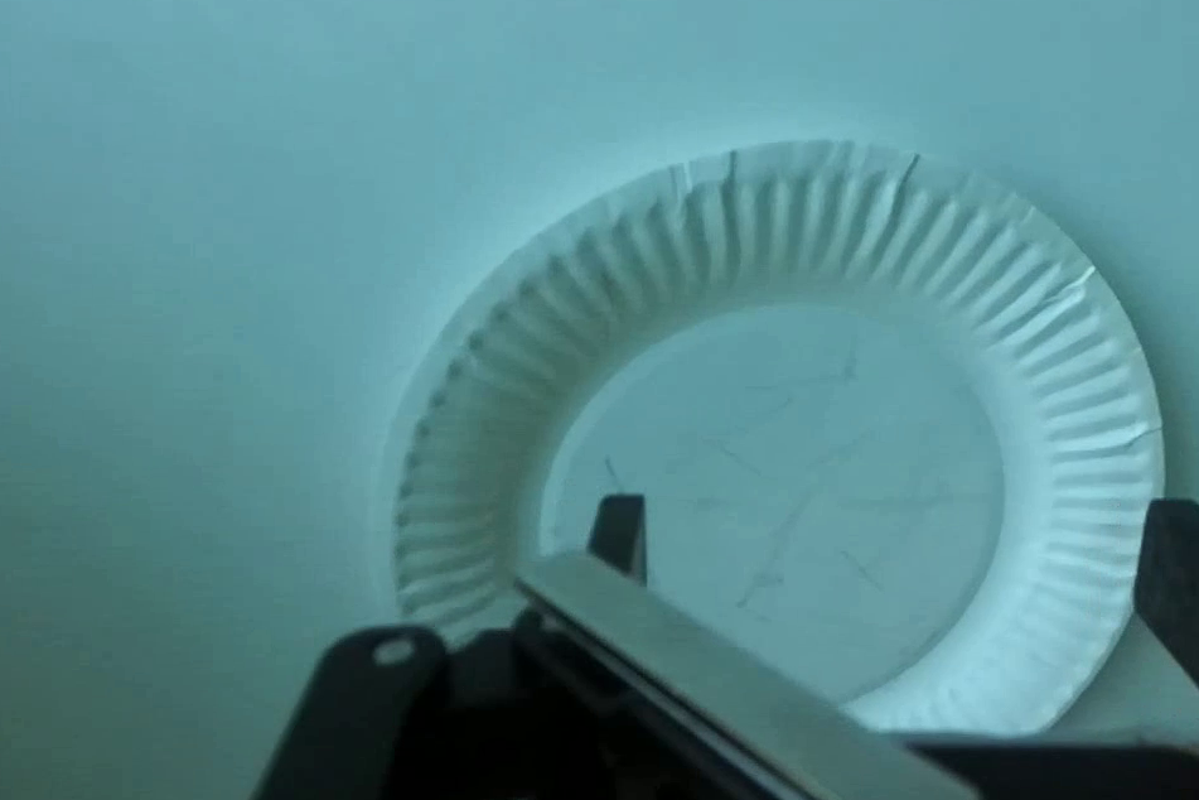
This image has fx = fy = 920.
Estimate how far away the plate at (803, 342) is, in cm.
25.8
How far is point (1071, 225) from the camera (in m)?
0.255
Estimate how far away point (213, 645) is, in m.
0.271
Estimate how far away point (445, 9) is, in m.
0.215
